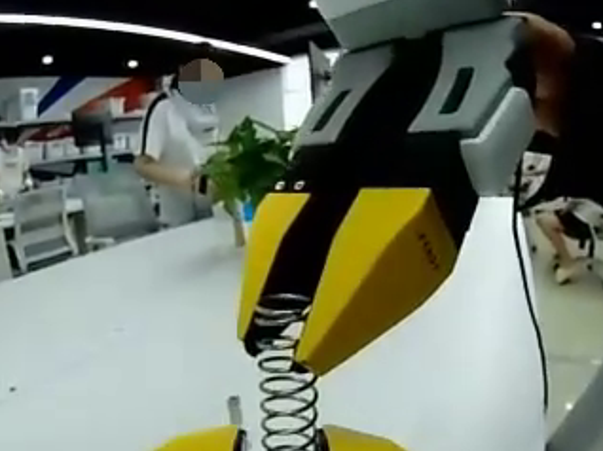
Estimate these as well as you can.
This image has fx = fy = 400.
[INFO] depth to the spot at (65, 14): 126.6 in
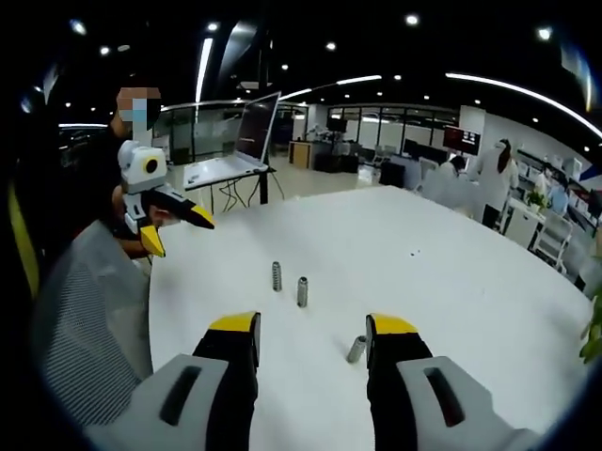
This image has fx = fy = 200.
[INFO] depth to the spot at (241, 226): 21.6 in
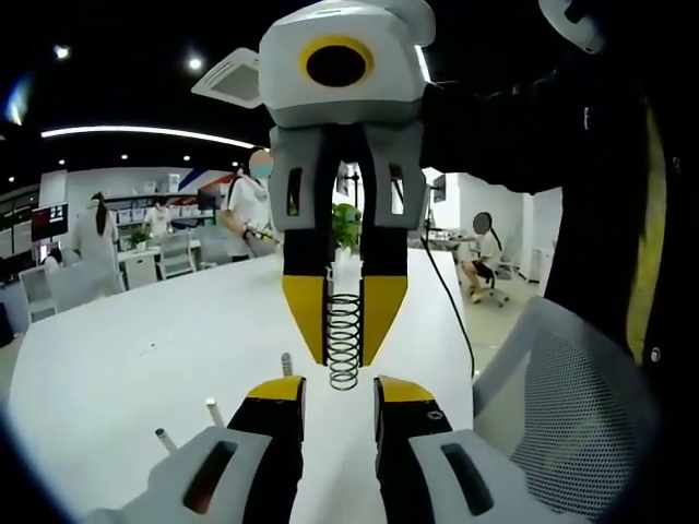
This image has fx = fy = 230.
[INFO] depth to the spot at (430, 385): 12.0 in
